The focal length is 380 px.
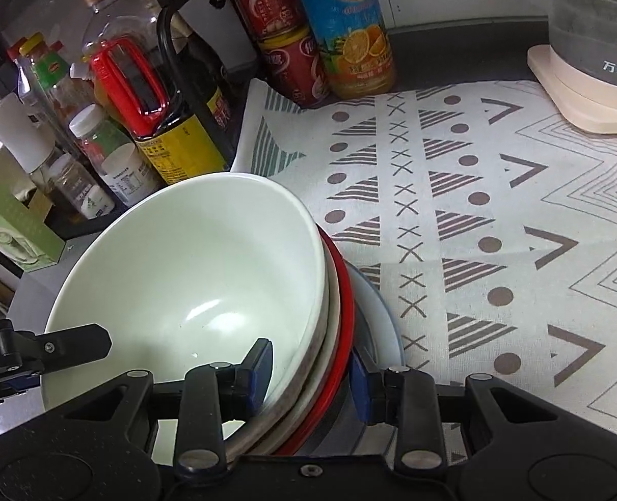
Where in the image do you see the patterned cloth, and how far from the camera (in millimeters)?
(529, 229), 249 millimeters

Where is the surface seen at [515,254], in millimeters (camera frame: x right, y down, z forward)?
(148, 2, 242)

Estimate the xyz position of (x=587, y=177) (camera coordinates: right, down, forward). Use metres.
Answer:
(0.237, -0.064, 0.255)

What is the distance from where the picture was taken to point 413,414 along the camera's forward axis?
0.072 metres

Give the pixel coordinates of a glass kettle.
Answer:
(616, 15)

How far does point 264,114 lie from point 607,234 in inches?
13.01

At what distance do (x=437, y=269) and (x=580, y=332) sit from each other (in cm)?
11.2

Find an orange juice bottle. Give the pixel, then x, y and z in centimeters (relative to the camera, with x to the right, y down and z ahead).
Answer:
[341,10], at (3.1, -23.4, 31.4)

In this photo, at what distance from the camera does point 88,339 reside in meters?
0.146

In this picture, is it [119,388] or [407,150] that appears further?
[407,150]

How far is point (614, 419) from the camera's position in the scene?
0.516 feet

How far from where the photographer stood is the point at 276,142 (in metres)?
0.384

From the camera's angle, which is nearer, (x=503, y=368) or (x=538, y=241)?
(x=503, y=368)

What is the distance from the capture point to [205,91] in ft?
1.036

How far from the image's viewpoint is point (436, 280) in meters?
0.253

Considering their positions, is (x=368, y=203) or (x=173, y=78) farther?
(x=368, y=203)

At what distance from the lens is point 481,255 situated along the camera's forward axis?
25.2cm

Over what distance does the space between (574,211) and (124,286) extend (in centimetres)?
31.7

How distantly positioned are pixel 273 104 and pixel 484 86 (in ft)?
0.749

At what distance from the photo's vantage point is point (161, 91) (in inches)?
11.69
